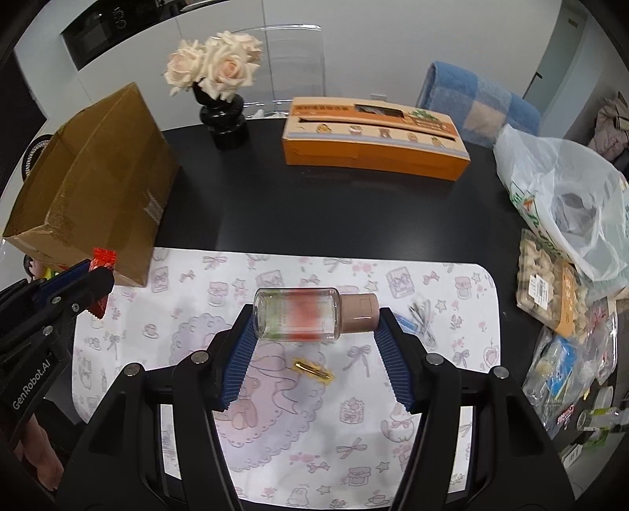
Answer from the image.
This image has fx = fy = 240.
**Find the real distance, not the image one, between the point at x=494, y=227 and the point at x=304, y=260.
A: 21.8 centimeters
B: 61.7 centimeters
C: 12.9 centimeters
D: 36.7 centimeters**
D

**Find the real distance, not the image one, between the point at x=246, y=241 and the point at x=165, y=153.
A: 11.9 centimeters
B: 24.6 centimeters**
B

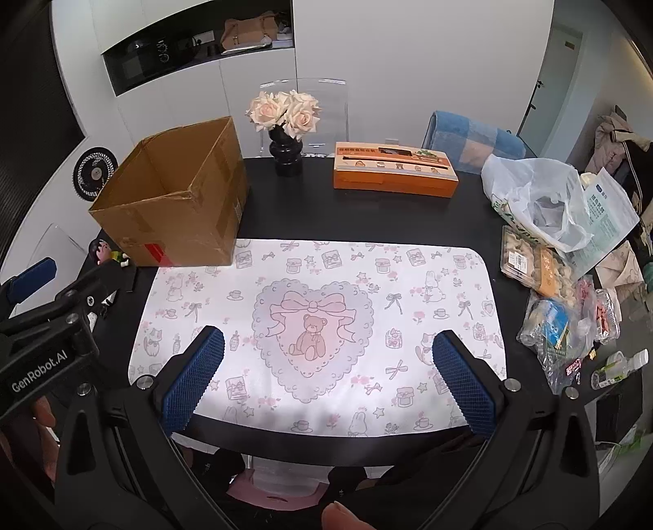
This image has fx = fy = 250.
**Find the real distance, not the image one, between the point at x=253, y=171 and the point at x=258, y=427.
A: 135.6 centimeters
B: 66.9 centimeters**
B

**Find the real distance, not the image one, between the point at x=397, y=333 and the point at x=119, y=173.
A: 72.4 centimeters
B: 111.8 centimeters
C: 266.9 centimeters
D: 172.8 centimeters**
A

